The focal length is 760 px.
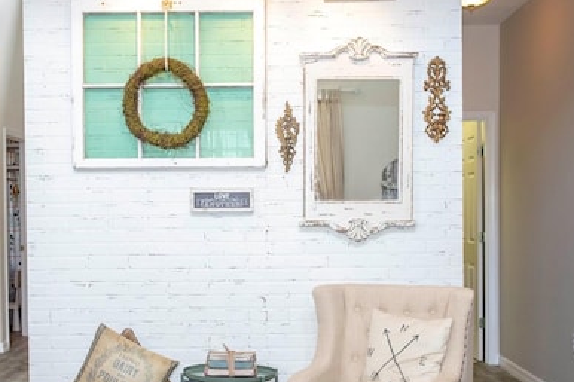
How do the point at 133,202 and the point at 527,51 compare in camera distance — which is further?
the point at 527,51

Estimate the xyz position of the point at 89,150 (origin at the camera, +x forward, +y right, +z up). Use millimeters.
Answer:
(3737, -975, 198)

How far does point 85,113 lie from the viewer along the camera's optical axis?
374 centimetres

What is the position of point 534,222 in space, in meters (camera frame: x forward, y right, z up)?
(5.49, 1.75, -0.23)

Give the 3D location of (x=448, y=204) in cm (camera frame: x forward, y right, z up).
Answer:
(380, 79, -7)

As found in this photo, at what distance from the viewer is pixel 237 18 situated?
3768mm

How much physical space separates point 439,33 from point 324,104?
66 cm

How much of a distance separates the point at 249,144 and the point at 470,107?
3116 millimetres

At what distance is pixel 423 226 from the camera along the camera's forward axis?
3.79m

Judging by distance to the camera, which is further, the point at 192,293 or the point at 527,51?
the point at 527,51

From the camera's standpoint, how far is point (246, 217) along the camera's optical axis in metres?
3.77

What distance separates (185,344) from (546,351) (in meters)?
2.74

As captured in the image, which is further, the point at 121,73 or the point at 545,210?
the point at 545,210

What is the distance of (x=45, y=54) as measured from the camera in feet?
12.3

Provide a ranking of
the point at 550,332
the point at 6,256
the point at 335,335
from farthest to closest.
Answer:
the point at 6,256
the point at 550,332
the point at 335,335

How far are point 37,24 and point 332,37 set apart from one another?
145 cm

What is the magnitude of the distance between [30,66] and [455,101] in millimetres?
2098

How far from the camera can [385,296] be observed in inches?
139

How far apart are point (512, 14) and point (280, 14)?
281 centimetres

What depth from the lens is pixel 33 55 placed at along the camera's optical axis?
147 inches

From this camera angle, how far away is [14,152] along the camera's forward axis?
7751mm

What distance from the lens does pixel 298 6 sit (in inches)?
150

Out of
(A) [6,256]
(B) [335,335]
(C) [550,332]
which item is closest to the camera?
(B) [335,335]
